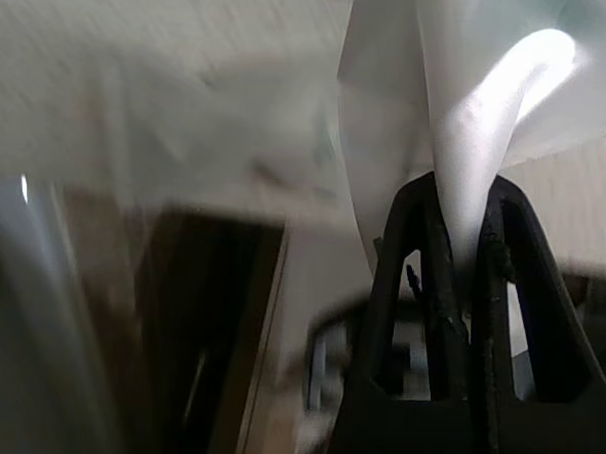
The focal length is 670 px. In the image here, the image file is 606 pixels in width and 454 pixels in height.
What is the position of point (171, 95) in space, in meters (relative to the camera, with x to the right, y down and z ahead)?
(-0.048, -0.049, 0.258)

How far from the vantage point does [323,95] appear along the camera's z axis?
0.250 m

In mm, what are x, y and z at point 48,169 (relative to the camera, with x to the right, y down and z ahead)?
(-104, -24, 293)

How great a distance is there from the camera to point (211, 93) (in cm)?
25.6

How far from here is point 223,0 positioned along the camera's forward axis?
228 mm

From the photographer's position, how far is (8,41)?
250mm

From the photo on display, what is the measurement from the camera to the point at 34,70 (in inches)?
10.14

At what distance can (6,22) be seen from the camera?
24.5 centimetres

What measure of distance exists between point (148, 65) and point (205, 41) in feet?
0.080

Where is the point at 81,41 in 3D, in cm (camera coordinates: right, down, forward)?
(-7.6, -6.5, 24.6)

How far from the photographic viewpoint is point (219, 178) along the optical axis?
0.941 ft

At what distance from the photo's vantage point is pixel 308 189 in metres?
0.285

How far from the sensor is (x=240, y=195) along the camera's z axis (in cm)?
29.1
